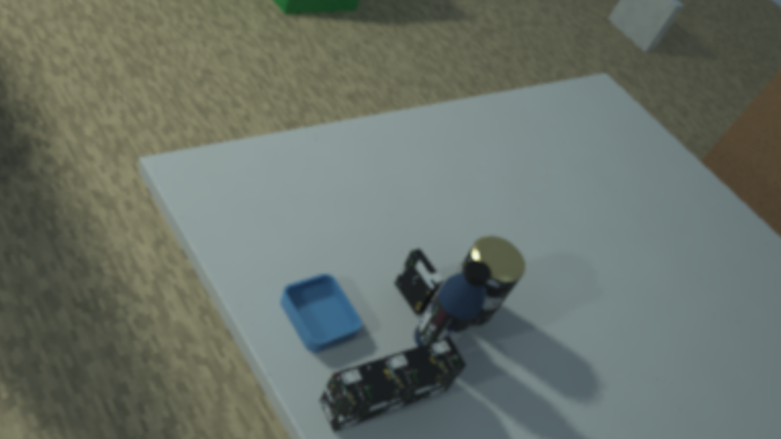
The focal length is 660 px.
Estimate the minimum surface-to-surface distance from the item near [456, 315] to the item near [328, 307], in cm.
7.4
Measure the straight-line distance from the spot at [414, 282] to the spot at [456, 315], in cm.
10.3
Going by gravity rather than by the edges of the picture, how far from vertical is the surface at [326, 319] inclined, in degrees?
90
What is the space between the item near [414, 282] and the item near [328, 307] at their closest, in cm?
8.4
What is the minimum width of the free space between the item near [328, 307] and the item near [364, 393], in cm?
5.6
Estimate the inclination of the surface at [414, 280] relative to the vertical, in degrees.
0
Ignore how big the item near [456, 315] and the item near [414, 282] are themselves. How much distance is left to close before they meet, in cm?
1.2
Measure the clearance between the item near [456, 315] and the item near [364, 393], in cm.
0.8
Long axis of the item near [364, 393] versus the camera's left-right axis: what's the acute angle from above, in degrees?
27
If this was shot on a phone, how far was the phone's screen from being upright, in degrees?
44
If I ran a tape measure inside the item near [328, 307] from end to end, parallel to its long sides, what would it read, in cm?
8.2
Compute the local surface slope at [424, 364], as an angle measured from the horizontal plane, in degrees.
0
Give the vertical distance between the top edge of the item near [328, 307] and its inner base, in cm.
1.7
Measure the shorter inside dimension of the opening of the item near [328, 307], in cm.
6.4
